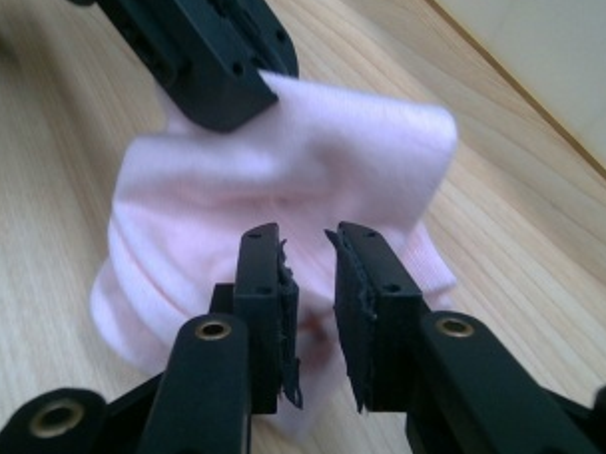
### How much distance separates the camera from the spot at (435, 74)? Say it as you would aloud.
eight inches

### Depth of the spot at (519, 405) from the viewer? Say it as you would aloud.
two inches

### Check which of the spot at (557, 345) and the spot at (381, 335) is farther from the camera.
the spot at (557, 345)

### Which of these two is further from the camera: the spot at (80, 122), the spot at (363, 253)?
the spot at (80, 122)

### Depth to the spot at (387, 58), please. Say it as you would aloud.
eight inches

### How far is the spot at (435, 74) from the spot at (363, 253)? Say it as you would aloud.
six inches

